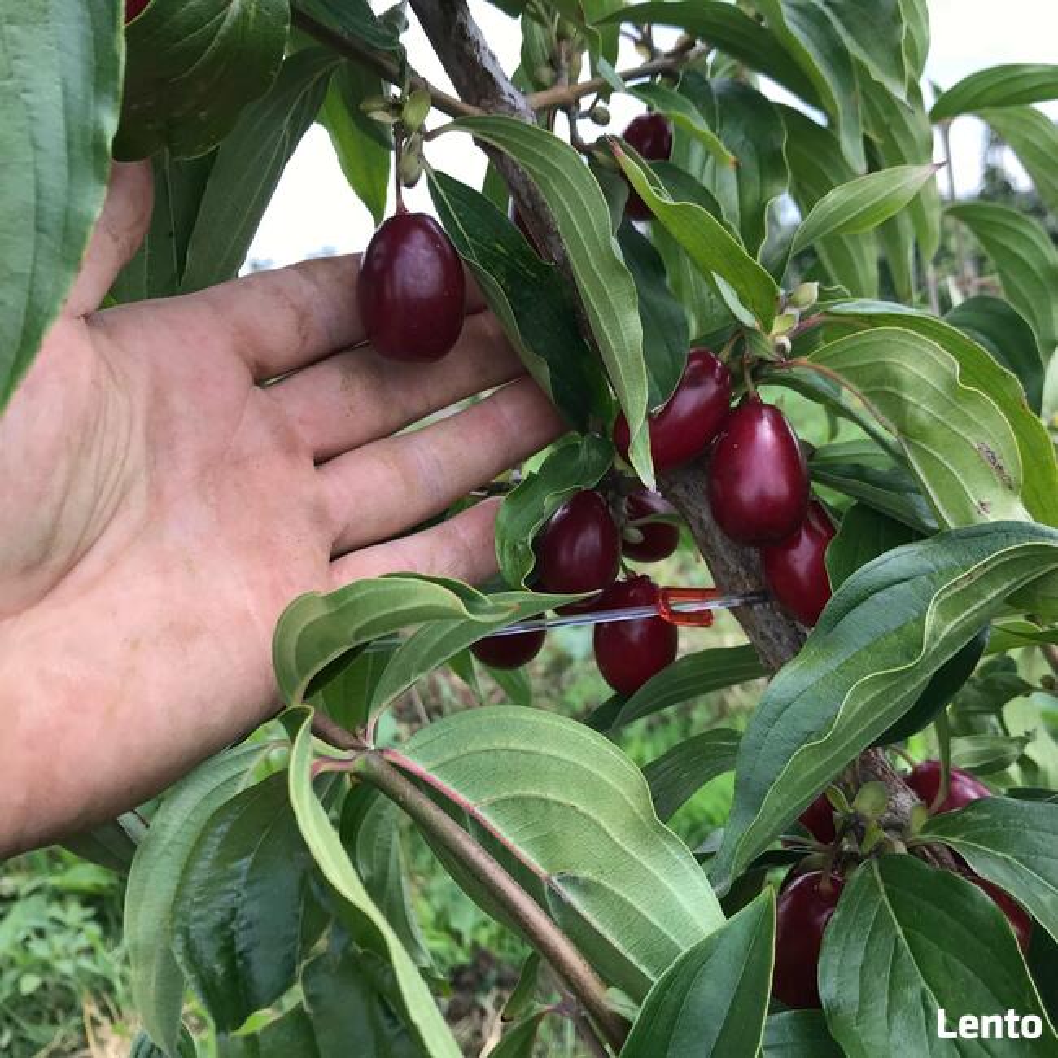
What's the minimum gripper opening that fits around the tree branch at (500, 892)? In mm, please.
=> 4 mm
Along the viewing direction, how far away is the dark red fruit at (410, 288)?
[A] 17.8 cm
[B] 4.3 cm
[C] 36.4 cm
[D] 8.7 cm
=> [C] 36.4 cm
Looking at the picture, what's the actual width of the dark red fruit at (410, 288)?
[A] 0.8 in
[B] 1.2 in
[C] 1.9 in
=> [A] 0.8 in
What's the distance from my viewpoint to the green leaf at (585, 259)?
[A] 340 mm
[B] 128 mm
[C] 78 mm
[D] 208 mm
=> [A] 340 mm
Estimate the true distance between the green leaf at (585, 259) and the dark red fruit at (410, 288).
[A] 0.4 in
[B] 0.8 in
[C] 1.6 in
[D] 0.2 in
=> [C] 1.6 in
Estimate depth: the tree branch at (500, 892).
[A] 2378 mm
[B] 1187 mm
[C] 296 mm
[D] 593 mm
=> [C] 296 mm
